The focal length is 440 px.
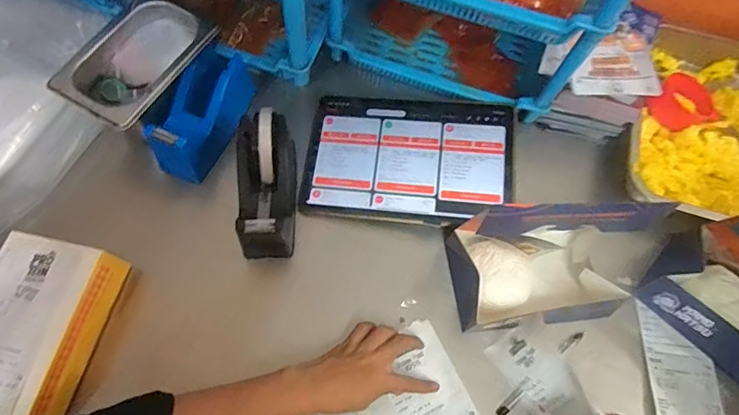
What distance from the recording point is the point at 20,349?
38.5 centimetres

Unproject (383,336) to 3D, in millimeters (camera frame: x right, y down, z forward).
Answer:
(14, 135, 453)

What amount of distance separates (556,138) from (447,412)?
380 mm

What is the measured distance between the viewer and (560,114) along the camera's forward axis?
58.8cm

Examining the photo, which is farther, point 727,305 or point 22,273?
point 727,305

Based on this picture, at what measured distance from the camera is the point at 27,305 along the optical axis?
0.399 metres

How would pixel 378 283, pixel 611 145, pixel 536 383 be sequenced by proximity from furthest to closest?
pixel 611 145, pixel 378 283, pixel 536 383

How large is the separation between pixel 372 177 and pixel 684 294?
0.370 meters

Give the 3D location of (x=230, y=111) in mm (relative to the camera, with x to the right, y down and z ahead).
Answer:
(-174, -120, 545)

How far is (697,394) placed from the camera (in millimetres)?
484

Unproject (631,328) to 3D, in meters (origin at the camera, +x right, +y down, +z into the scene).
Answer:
(0.299, 0.138, 0.507)

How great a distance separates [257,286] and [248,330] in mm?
53

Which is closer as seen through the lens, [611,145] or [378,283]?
[378,283]

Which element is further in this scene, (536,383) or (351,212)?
(351,212)

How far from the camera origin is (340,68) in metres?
0.615

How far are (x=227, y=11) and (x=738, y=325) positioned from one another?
749 millimetres

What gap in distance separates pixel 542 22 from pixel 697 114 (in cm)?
26.9

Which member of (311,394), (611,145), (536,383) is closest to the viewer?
(311,394)

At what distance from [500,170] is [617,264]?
20.2 cm

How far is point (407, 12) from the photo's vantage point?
2.136 feet

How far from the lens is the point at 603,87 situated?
0.523 meters

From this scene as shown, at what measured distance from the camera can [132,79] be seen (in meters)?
0.536

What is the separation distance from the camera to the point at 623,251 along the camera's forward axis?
0.567 metres
